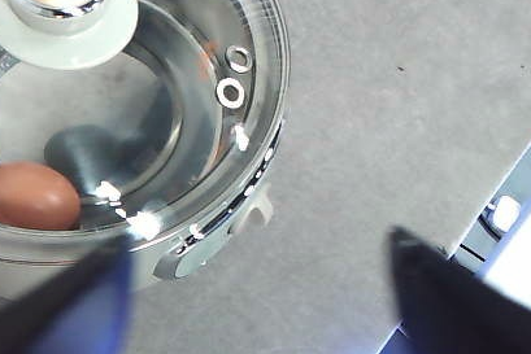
* **the pot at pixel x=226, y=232 offset left or right of the jaws (mm; count right as positive):** -20
* **the brown egg horizontal side vs hand:** left
* **forward fingertip travel left to the brown egg (mm):** 173
